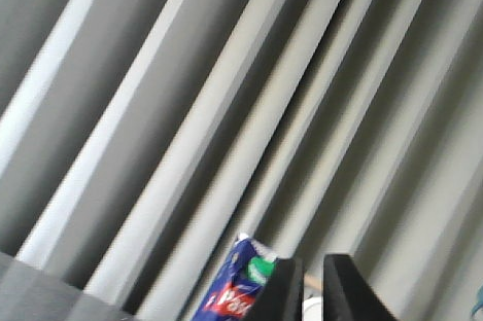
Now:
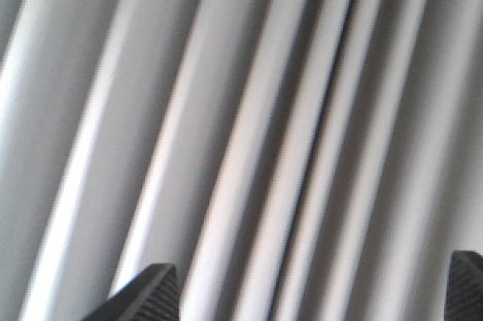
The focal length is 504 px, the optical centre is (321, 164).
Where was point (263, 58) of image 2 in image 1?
out of view
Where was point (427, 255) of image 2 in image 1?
[414, 155]
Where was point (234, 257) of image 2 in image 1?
[229, 114]
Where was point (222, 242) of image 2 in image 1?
[224, 91]
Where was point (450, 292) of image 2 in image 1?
on the gripper
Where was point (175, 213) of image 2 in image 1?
[179, 54]
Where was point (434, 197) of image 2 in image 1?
[433, 98]
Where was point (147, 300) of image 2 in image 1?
on the gripper
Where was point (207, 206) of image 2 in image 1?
[210, 59]
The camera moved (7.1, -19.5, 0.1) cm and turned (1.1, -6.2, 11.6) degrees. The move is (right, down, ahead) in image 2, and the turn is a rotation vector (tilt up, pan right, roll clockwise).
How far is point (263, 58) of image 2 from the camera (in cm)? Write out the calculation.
In image 1: out of view, so can't triangulate
Depth ≈ 79.7 cm
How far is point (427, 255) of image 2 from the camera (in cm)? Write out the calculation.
In image 1: (414, 155)
Lens distortion: small
Without the rotation = (414, 155) rotated by (-1.1, 6.2, -11.6) degrees = (468, 140)
Disparity in y = 140 - 255 = -115 px
Pixels from centre = 140 - 164 = -24 px
Depth = (focal length · move down - pixels from centre · move ahead) / disparity = (504 · (-19.5) - (-24) · 0.1) / (-115) = (-9828 - (-2.4)) / (-115) = -9825.6 / (-115) = 85.4 cm
